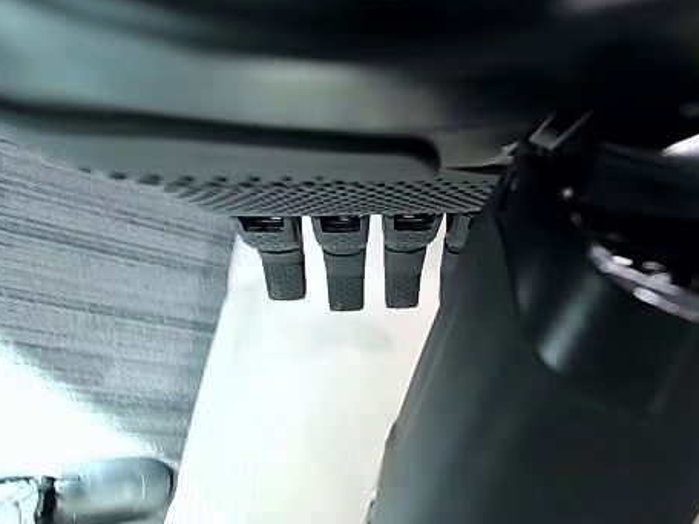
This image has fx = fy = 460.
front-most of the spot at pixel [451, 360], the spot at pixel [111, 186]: the spot at pixel [451, 360]
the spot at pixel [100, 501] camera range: 57.5 cm
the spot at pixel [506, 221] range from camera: 6.6 cm
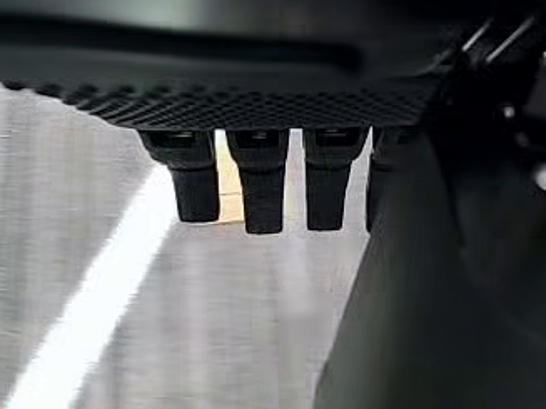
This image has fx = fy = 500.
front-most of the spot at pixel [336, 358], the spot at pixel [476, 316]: the spot at pixel [476, 316]
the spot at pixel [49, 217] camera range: 64.8 cm
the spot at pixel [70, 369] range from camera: 58.8 cm
